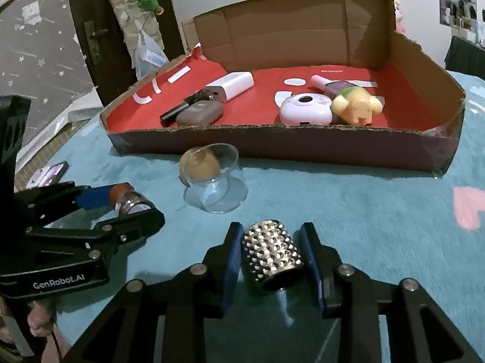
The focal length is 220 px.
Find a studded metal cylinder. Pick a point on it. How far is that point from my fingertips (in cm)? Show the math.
Where the fingertips would meet: pixel (272, 233), depth ≈ 12.9 cm
Studded metal cylinder: pixel (272, 256), depth ≈ 9.2 cm
Ahead = object depth - fingertip depth = 9.2 - 12.9 = -3.7 cm
Right of the fingertips ≈ 0.0 cm
Down from the fingertips ≈ 0.0 cm
Total distance = √(ahead² + right² + down²) = √((-3.7)² + 0.0² + 0.0²) = 3.7 cm
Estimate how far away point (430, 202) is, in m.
0.121
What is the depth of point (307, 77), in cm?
31.1
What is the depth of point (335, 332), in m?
0.080
